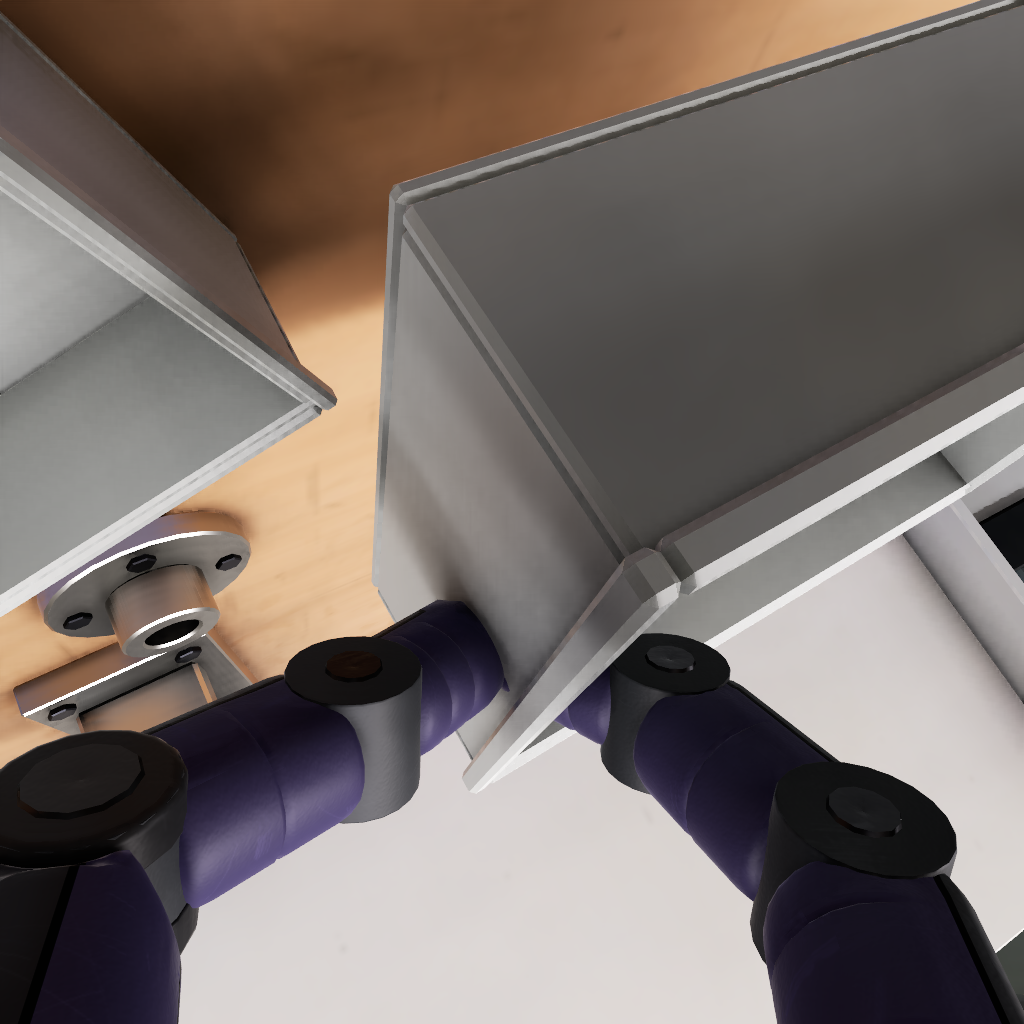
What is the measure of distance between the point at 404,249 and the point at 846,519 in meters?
0.158

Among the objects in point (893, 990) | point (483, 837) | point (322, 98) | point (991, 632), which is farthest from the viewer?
point (991, 632)

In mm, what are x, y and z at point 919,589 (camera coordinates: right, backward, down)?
(376, -795, 71)

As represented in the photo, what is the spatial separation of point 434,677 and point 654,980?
0.597 metres

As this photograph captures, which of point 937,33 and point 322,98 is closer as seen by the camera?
point 937,33

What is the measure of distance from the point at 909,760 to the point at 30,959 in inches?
30.43

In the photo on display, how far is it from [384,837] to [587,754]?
0.165 m

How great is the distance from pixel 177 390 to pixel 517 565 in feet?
0.407

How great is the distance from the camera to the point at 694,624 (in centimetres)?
19.6

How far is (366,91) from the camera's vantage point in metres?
0.185

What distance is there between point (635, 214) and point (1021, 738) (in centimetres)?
82.0

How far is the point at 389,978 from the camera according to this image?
0.581 m

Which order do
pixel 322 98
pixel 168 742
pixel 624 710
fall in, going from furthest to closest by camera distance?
pixel 322 98 → pixel 624 710 → pixel 168 742

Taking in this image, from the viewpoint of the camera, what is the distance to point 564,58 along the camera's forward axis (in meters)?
0.205

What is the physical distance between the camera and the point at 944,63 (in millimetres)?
111

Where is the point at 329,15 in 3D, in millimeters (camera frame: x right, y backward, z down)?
(-35, -165, -95)

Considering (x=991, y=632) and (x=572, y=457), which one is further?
(x=991, y=632)

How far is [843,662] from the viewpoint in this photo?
0.748m

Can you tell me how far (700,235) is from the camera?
91mm

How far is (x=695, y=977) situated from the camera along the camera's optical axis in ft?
2.029

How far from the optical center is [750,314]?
0.287 ft

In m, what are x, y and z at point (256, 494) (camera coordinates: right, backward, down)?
(-0.095, -0.321, -0.007)

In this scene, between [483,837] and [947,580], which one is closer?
[483,837]
